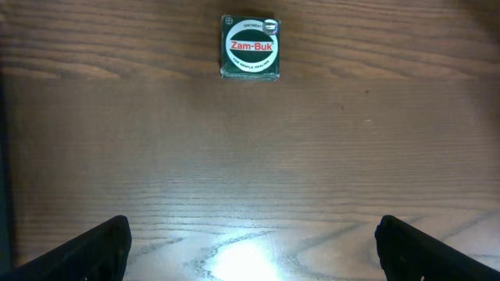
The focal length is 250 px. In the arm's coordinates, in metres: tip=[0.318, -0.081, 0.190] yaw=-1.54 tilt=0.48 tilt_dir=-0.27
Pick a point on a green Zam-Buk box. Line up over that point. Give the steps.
Green Zam-Buk box: pixel (251, 33)
Going straight down, the gripper lands at: (224, 170)
Offset right in the picture ≈ 0.026 m
Offset up in the picture ≈ 0.148 m
Picture right, in the arm's axes = (cos(yaw), sin(yaw)) = (cos(-1.54), sin(-1.54)) = (0.031, -1.000)
Picture up, in the arm's axes = (-sin(yaw), cos(yaw)) = (1.000, 0.031)
Move = offset right × picture right + offset up × picture up = 0.026 × (0.031, -1.000) + 0.148 × (1.000, 0.031) = (0.149, -0.021) m
Goal = tip + move = (0.318, -0.081) + (0.149, -0.021) = (0.467, -0.102) m
Distance to move = √(0.149² + (-0.021)²) = 0.150 m
Lined up already (within 0.02 m)? 0.150 ≥ 0.02, so no
